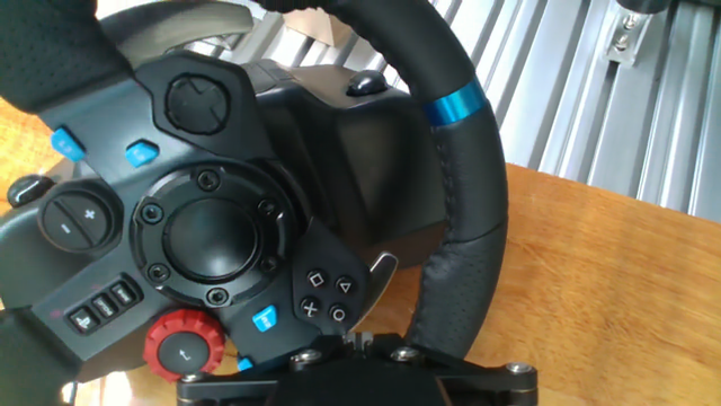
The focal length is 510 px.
Q: If I drew a straight line from the blue strip @ [453, 107] to the red dial @ [185, 345], how long would it be? (in centimeters) Spell it out.
A: Fifteen centimetres.
Q: I want to know how far the point at [527, 353] is from the camera. (in centimeters) Spell it out.
A: Thirty-six centimetres.
Q: Estimate, in the real 3D scene, the distance from the steering wheel @ [468, 214] to the point at [163, 35]. (in centimeters) Spell it out.
A: Sixteen centimetres.
Q: What's the distance to the red dial @ [185, 345] from the camera position? (in centimeters) Spell it out.
A: Twenty-three centimetres.
